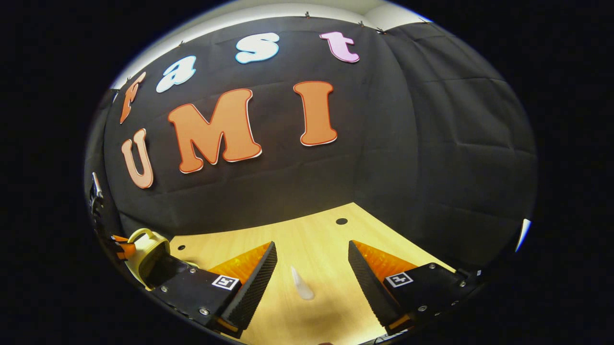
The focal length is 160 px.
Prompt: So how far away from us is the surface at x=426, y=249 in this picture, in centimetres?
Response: 63.2 cm.

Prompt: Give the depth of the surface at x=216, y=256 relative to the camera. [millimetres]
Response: It's about 472 mm away.

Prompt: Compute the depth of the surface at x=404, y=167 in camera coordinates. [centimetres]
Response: I'd say 70.5 cm.

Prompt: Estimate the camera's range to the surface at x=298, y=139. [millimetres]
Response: Estimated at 580 mm.

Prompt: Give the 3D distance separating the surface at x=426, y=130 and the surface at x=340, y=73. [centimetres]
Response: About 52.7 cm, straight-line.

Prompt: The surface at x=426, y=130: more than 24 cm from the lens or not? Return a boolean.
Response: true

